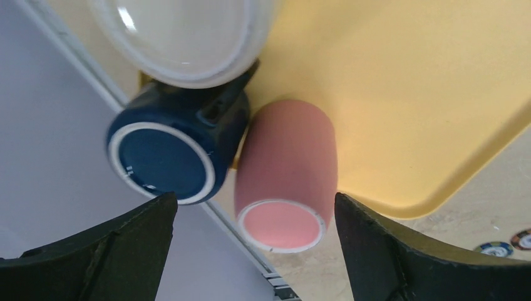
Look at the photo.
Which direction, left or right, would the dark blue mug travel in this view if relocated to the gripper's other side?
Right.
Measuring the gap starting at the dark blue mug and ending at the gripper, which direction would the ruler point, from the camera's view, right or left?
Right.
